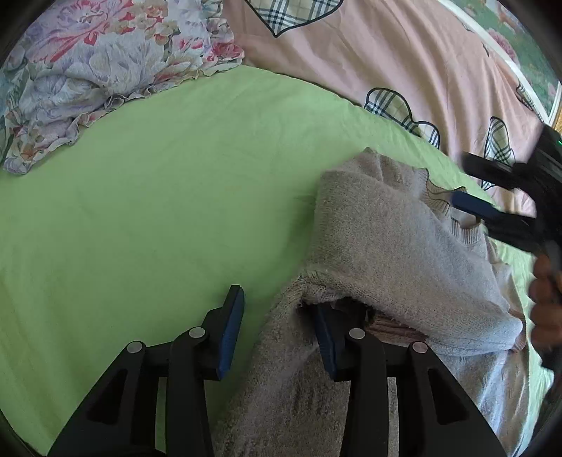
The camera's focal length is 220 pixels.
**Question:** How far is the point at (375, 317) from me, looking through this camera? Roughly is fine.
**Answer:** 104 millimetres

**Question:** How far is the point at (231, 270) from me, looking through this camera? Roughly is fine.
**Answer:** 121 millimetres

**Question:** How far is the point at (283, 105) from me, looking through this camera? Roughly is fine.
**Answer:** 246 millimetres

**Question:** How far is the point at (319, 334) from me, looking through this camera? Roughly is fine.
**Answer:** 88 millimetres

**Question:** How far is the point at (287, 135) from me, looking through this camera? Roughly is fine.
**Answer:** 213 millimetres

